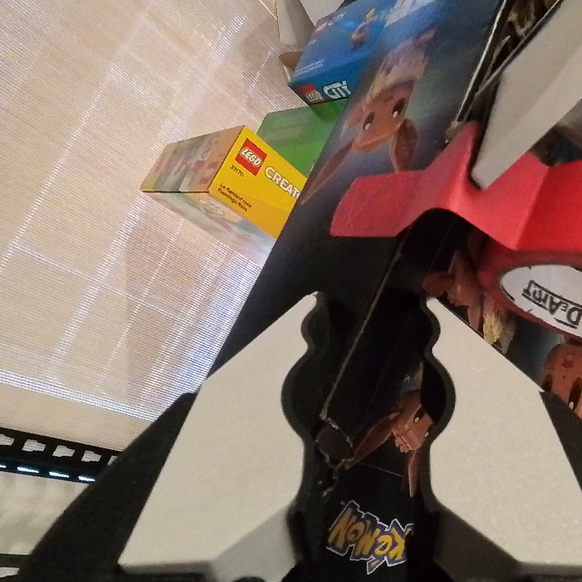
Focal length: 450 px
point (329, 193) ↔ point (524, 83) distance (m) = 0.092
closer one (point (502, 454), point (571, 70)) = point (502, 454)
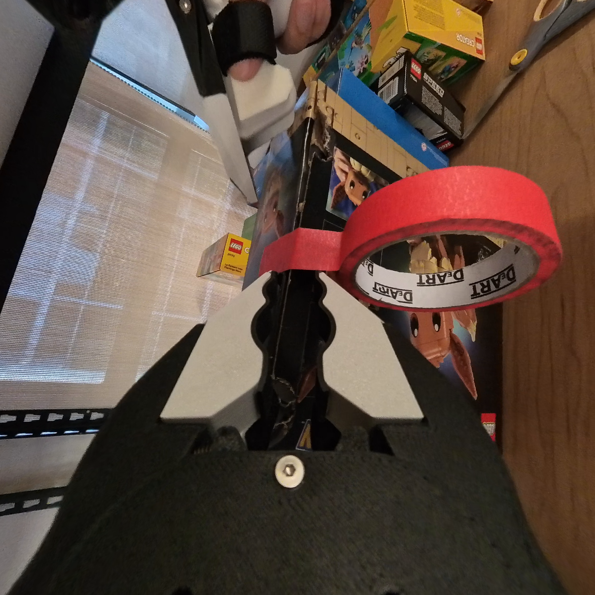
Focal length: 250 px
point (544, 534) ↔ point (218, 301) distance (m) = 0.616
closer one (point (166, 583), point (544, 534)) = point (166, 583)
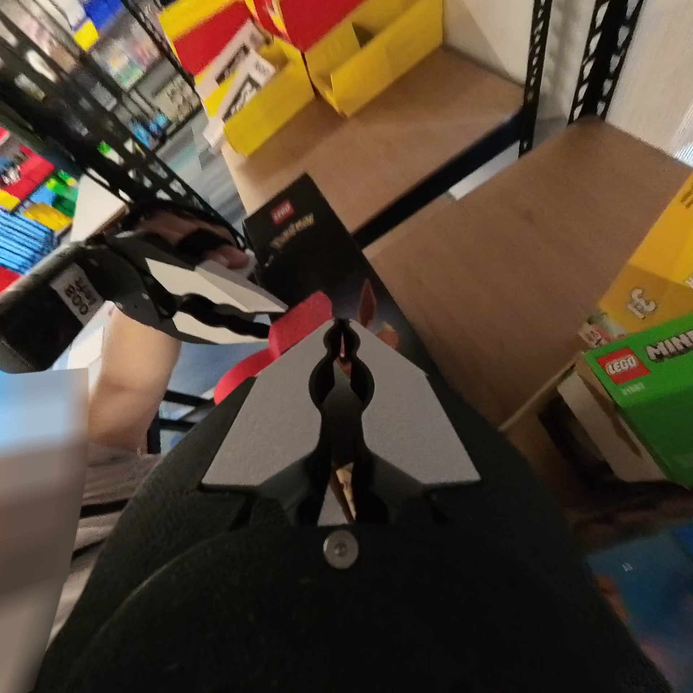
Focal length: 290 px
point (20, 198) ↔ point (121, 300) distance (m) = 6.434
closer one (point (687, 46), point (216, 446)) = point (216, 446)
